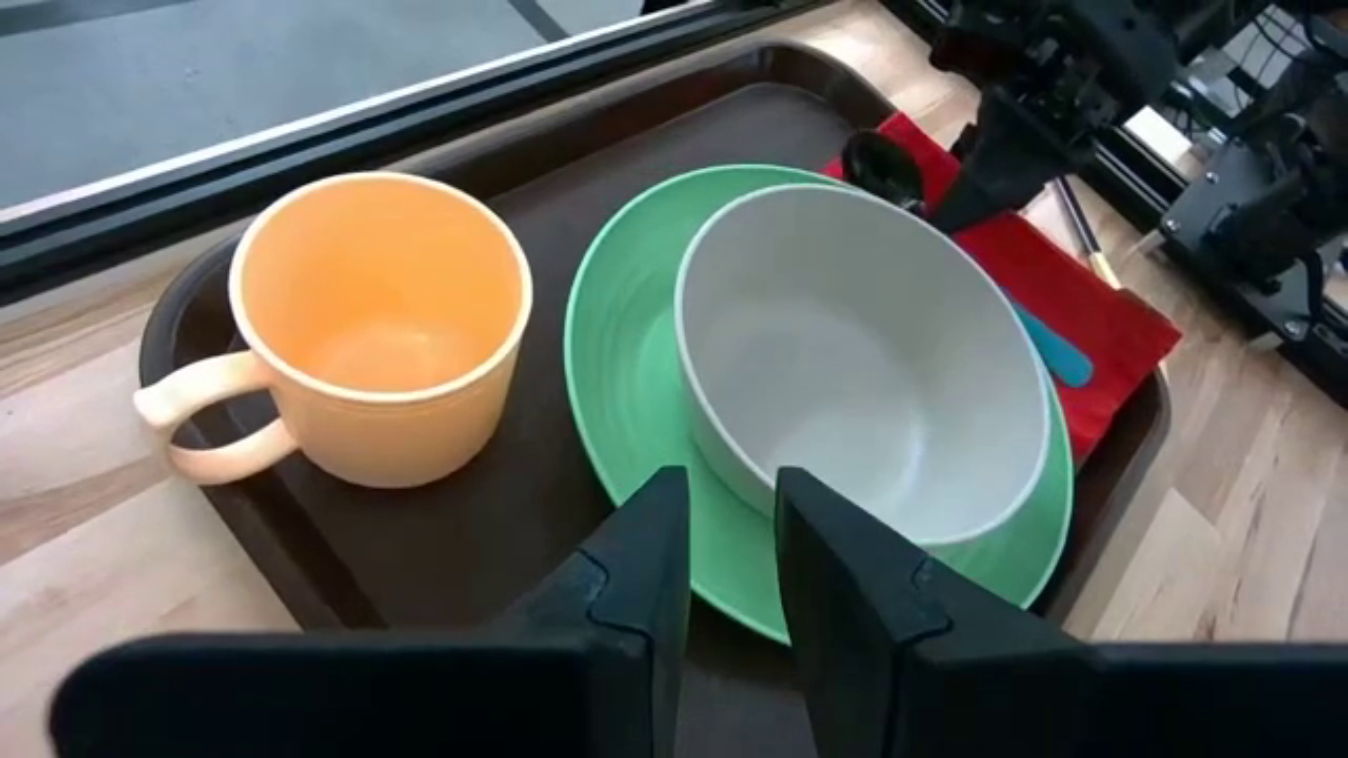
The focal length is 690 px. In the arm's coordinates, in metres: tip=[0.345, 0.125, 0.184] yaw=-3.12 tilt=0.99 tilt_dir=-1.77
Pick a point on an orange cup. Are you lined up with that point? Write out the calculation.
Orange cup: pixel (382, 287)
Spot straight below the gripper: (555, 703)
Gap right in the picture ≈ -0.091 m
Gap up in the picture ≈ 0.137 m
Picture right, in the arm's axes = (cos(yaw), sin(yaw)) = (cos(-3.12), sin(-3.12)) = (-1.000, -0.022)
Picture up, in the arm's axes = (-sin(yaw), cos(yaw)) = (0.022, -1.000)
Move = gap right × picture right + gap up × picture up = -0.091 × (-1.000, -0.022) + 0.137 × (0.022, -1.000) = (0.094, -0.135) m
New position = tip + move = (0.345, 0.125) + (0.094, -0.135) = (0.439, -0.010) m
Length of the move = √(0.094² + (-0.135)²) = 0.165 m
Lined up (within 0.02 m)? 0.165 ≥ 0.02, so no
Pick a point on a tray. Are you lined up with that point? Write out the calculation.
Tray: pixel (375, 559)
Spot straight below the gripper: (555, 703)
Gap right in the picture ≈ -0.074 m
Gap up in the picture ≈ 0.047 m
Picture right, in the arm's axes = (cos(yaw), sin(yaw)) = (cos(-3.12), sin(-3.12)) = (-1.000, -0.022)
Picture up, in the arm's axes = (-sin(yaw), cos(yaw)) = (0.022, -1.000)
Move = gap right × picture right + gap up × picture up = -0.074 × (-1.000, -0.022) + 0.047 × (0.022, -1.000) = (0.075, -0.045) m
New position = tip + move = (0.345, 0.125) + (0.075, -0.045) = (0.420, 0.080) m
Length of the move = √(0.075² + (-0.045)²) = 0.087 m
Lined up (within 0.02 m)? 0.087 ≥ 0.02, so no
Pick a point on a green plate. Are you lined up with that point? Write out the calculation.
Green plate: pixel (624, 382)
Spot straight below the gripper: (555, 703)
Gap right in the picture ≈ 0.015 m
Gap up in the picture ≈ 0.134 m
Picture right, in the arm's axes = (cos(yaw), sin(yaw)) = (cos(-3.12), sin(-3.12)) = (-1.000, -0.022)
Picture up, in the arm's axes = (-sin(yaw), cos(yaw)) = (0.022, -1.000)
Move = gap right × picture right + gap up × picture up = 0.015 × (-1.000, -0.022) + 0.134 × (0.022, -1.000) = (-0.012, -0.134) m
New position = tip + move = (0.345, 0.125) + (-0.012, -0.134) = (0.333, -0.009) m
Length of the move = √((-0.012)² + (-0.134)²) = 0.135 m
Lined up (within 0.02 m)? 0.135 ≥ 0.02, so no
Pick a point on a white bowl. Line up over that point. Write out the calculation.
White bowl: pixel (864, 375)
Spot straight below the gripper: (555, 703)
Gap right in the picture ≈ 0.139 m
Gap up in the picture ≈ 0.159 m
Picture right, in the arm's axes = (cos(yaw), sin(yaw)) = (cos(-3.12), sin(-3.12)) = (-1.000, -0.022)
Picture up, in the arm's axes = (-sin(yaw), cos(yaw)) = (0.022, -1.000)
Move = gap right × picture right + gap up × picture up = 0.139 × (-1.000, -0.022) + 0.159 × (0.022, -1.000) = (-0.136, -0.162) m
New position = tip + move = (0.345, 0.125) + (-0.136, -0.162) = (0.209, -0.037) m
Length of the move = √((-0.136)² + (-0.162)²) = 0.212 m
Lined up to begin with (within 0.02 m)? 0.212 ≥ 0.02, so no
